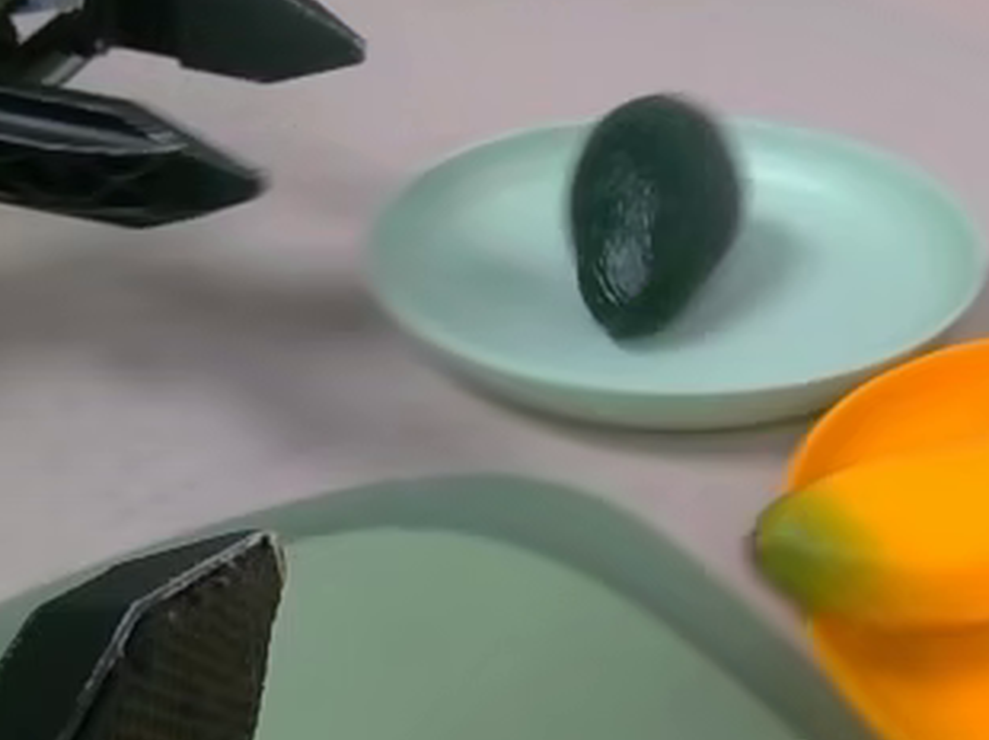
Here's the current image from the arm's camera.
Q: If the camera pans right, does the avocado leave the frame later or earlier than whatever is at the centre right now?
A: later
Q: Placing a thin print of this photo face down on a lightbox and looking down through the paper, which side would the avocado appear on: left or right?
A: left
